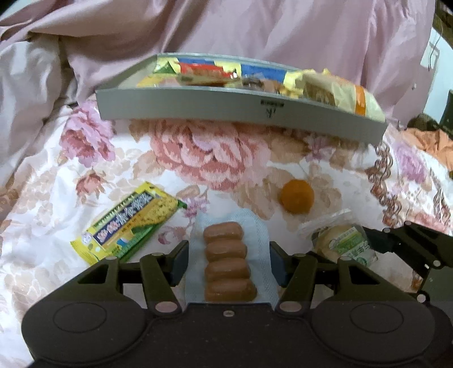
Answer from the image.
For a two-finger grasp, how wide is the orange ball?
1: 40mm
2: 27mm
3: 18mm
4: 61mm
1
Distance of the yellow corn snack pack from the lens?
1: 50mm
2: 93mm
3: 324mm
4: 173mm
4
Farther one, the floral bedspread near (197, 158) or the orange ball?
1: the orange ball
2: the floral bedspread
2
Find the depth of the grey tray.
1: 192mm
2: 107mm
1
